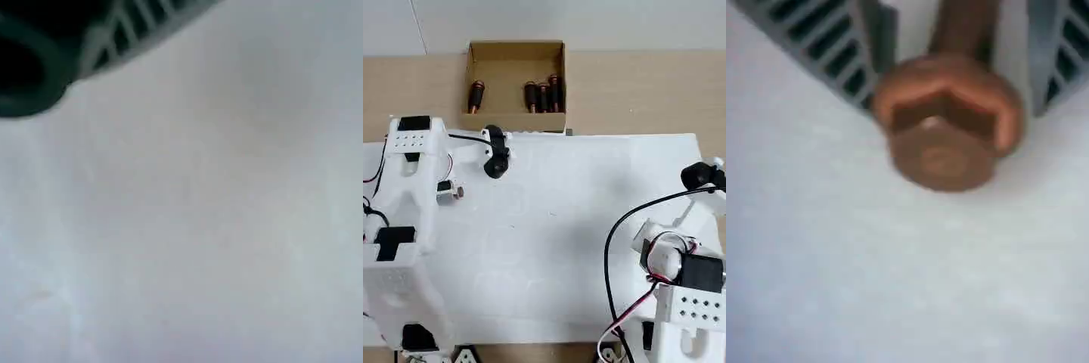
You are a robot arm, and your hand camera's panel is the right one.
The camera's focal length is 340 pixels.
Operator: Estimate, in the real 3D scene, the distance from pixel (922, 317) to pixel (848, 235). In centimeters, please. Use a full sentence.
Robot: Pixel (922, 317) and pixel (848, 235) sit about 6.0 centimeters from each other.
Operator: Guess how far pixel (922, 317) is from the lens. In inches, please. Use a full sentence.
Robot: The camera is separated from pixel (922, 317) by 6.9 inches.
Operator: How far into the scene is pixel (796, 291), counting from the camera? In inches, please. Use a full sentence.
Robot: Measured from the camera, pixel (796, 291) is 6.7 inches away.
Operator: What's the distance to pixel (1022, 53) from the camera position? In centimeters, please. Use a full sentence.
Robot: Pixel (1022, 53) has a depth from the camera of 12.3 centimeters.
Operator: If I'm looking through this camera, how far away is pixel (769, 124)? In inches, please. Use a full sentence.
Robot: The z-distance from the camera to pixel (769, 124) is 5.3 inches.
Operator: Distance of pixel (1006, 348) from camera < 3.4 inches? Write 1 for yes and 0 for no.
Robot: 0
